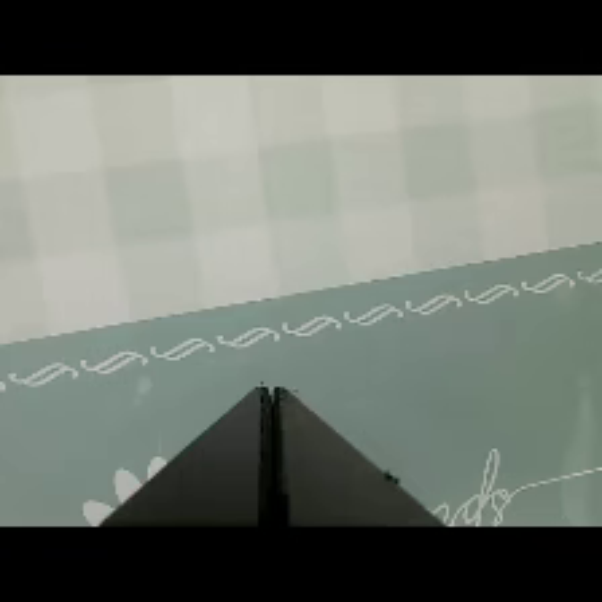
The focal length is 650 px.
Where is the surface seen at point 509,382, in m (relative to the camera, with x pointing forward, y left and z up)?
(0.365, -0.130, -0.041)

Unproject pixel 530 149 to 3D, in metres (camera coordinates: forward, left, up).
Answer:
(0.362, -0.140, 0.091)

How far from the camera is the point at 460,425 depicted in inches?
14.21

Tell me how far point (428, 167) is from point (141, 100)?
156mm

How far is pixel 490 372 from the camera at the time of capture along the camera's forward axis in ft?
1.192

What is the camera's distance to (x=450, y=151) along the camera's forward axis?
0.354 m

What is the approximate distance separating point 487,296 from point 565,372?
0.065 m

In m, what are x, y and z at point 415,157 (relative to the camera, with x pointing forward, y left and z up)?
(0.350, -0.073, 0.084)

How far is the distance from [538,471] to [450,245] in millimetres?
140

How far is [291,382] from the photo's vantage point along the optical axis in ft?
1.128

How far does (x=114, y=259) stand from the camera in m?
0.325

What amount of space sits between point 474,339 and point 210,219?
0.525 ft

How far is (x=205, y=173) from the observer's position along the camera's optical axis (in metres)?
0.331

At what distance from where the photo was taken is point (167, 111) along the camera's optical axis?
326 mm

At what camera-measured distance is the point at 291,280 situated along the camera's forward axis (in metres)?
0.342

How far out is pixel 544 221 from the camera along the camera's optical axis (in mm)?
366

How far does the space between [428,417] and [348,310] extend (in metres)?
0.076

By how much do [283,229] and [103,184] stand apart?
94 millimetres
